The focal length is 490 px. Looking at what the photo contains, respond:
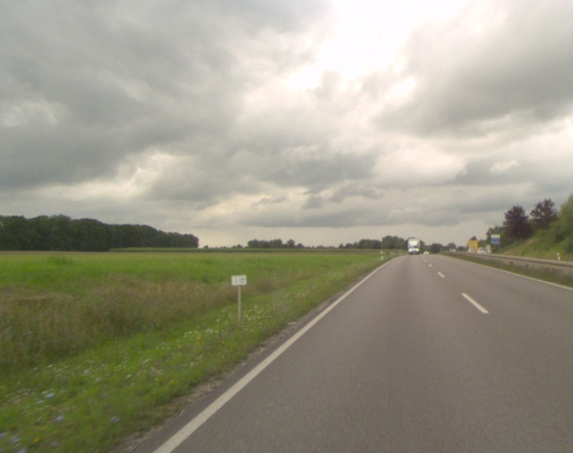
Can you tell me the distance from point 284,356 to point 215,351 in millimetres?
1153

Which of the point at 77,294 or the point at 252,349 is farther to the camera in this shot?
the point at 77,294

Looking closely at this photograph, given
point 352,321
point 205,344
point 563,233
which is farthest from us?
point 563,233

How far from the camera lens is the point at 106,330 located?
10563 mm

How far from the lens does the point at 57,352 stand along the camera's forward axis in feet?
29.8

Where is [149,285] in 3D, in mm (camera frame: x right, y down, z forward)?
(-3446, 1661, 14629)

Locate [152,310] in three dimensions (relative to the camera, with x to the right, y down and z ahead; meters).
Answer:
(-2.90, 2.02, 12.62)

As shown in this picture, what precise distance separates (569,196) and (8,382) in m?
64.9

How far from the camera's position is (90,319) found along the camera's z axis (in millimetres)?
10792

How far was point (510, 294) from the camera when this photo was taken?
14.2 meters

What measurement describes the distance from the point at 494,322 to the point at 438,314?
5.57ft

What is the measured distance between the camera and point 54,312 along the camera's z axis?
10565mm

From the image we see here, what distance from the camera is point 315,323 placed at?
34.5 feet

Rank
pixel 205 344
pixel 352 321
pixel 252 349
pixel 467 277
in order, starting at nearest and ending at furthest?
1. pixel 252 349
2. pixel 205 344
3. pixel 352 321
4. pixel 467 277

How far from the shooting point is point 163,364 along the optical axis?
8081 mm

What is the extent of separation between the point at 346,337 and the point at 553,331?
381 cm

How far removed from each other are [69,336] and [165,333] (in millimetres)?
2183

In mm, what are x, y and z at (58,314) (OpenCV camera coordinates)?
(-4057, 1693, 10542)

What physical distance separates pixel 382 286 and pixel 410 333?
33.3ft

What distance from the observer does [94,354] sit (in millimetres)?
9506

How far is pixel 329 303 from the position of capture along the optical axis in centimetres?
1426

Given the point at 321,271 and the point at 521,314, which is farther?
the point at 321,271

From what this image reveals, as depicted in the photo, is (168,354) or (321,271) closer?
(168,354)
